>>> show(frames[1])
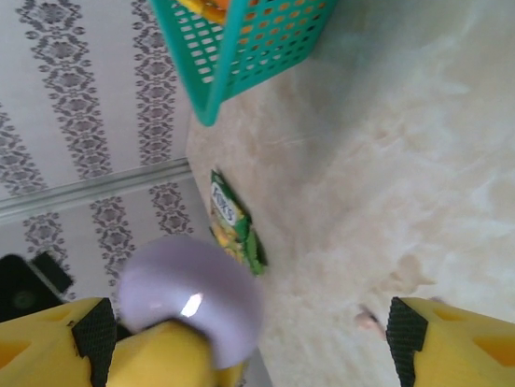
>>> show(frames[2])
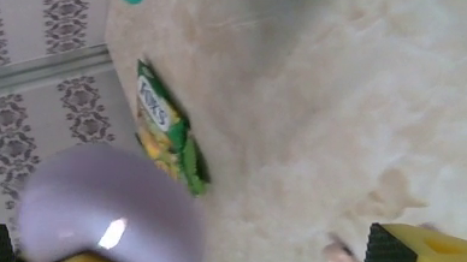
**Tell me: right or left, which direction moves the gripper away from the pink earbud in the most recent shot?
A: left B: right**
A

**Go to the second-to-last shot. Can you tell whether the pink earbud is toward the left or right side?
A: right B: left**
A

